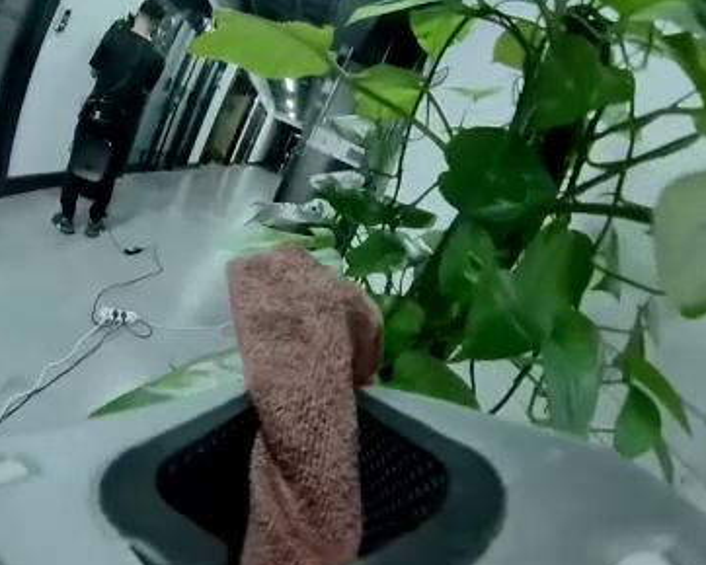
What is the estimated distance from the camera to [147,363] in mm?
1122

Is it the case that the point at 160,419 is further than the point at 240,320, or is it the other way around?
the point at 240,320

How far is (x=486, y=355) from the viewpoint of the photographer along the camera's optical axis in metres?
0.161

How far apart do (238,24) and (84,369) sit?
4.298 ft

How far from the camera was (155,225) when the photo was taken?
2196mm

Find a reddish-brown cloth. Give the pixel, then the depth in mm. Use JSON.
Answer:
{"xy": [297, 400], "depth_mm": 82}

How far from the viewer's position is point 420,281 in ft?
0.923

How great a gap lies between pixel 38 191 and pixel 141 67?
1393 millimetres

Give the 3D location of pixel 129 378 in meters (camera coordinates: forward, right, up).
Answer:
(0.999, -0.887, -0.430)

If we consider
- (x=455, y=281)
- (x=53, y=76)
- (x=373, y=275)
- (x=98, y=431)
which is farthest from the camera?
(x=53, y=76)

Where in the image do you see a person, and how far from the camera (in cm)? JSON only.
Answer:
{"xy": [108, 115], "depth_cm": 126.0}

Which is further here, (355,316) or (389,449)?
(355,316)

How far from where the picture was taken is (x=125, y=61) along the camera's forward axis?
45.35 inches

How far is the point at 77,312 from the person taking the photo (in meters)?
1.054

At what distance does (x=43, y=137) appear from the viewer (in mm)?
1333

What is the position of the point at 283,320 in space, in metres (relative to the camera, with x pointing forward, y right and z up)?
(0.092, -0.022, -0.012)

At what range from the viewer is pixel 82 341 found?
3.188ft

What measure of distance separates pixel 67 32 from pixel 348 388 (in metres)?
2.796

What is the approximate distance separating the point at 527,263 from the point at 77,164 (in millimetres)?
2284
